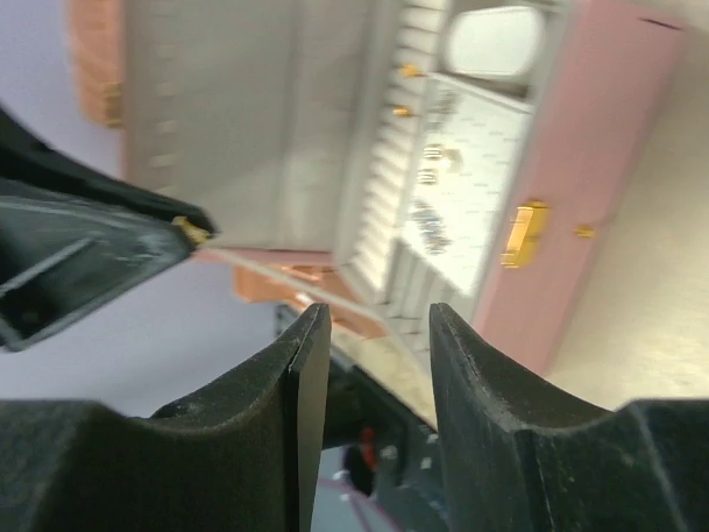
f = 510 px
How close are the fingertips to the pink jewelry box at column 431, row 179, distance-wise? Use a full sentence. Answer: The gap between the jaw tips and the pink jewelry box is about 18.4 centimetres.
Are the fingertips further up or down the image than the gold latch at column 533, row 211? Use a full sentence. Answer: In the image, the fingertips appear further down.
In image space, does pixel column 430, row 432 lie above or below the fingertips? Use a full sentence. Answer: Pixel column 430, row 432 appears below the fingertips in the camera image.
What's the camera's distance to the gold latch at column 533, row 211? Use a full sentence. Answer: The distance from the camera to the gold latch at column 533, row 211 is 25.3 centimetres.
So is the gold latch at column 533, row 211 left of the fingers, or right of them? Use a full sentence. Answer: To line up with the gold latch at column 533, row 211, the gripper must shift right.
